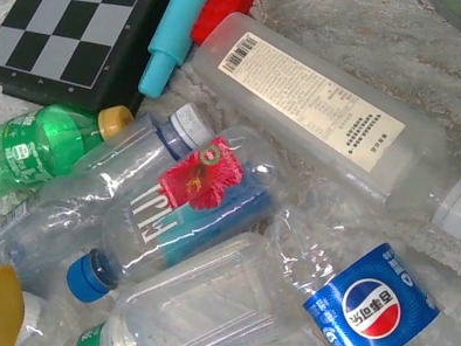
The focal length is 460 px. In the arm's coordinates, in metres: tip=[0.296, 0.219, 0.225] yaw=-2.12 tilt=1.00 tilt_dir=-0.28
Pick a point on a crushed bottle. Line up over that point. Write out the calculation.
Crushed bottle: at (372, 309)
Going straight down, the gripper lands at: (370, 326)
Error right in the picture: about 0.002 m
Error up in the picture: about 0.007 m
Picture right, in the arm's axes = (cos(yaw), sin(yaw)) = (cos(-2.12), sin(-2.12)) = (-0.522, -0.853)
Picture up, in the arm's axes = (-sin(yaw), cos(yaw)) = (0.853, -0.522)
Move = error right * picture right + error up * picture up = 0.002 * (-0.522, -0.853) + 0.007 * (0.853, -0.522) = (0.005, -0.005) m
New position = tip + move = (0.296, 0.219) + (0.005, -0.005) = (0.301, 0.214) m
Distance to move = sqrt(0.005^2 + (-0.005)^2) = 0.007 m
Lined up before moving (within 0.02 m)? 0.007 < 0.02, so yes
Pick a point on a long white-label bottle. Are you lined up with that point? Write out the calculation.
Long white-label bottle: at (335, 106)
Going straight down, the gripper lands at: (370, 326)
Error right in the picture: about -0.003 m
Error up in the picture: about 0.116 m
Picture right, in the arm's axes = (cos(yaw), sin(yaw)) = (cos(-2.12), sin(-2.12)) = (-0.522, -0.853)
Picture up, in the arm's axes = (-sin(yaw), cos(yaw)) = (0.853, -0.522)
Move = error right * picture right + error up * picture up = -0.003 * (-0.522, -0.853) + 0.116 * (0.853, -0.522) = (0.101, -0.058) m
New position = tip + move = (0.296, 0.219) + (0.101, -0.058) = (0.397, 0.161) m
Distance to move = sqrt(0.101^2 + (-0.058)^2) = 0.116 m
Lined up (within 0.02 m)? 0.116 >= 0.02, so no
